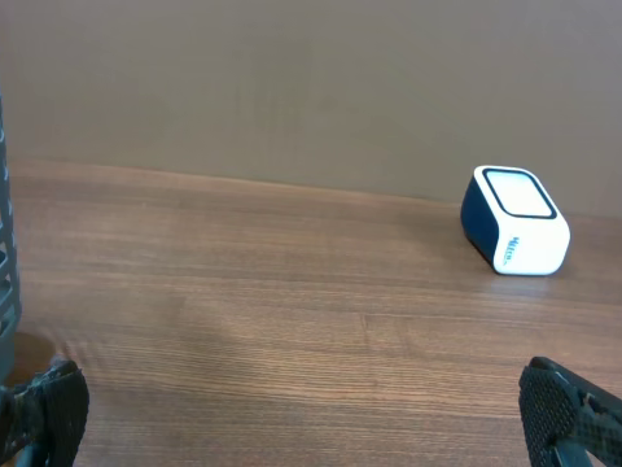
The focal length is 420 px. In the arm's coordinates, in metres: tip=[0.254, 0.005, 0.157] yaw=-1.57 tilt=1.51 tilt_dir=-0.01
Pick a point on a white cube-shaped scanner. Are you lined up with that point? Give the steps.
White cube-shaped scanner: pixel (516, 227)
Going straight down, the gripper lands: below the picture
Gap right in the picture ≈ 0.245 m
Gap up in the picture ≈ 0.335 m
Picture right, in the arm's axes = (cos(yaw), sin(yaw)) = (cos(-1.57), sin(-1.57)) = (0.001, -1.000)
Picture up, in the arm's axes = (-sin(yaw), cos(yaw)) = (1.000, 0.001)
Move = gap right * picture right + gap up * picture up = 0.245 * (0.001, -1.000) + 0.335 * (1.000, 0.001) = (0.335, -0.245) m
Target = tip + move = (0.254, 0.005) + (0.335, -0.245) = (0.589, -0.240) m
Length of the move = sqrt(0.335^2 + (-0.245)^2) = 0.415 m
Lined up (within 0.02 m)? 0.415 >= 0.02, so no
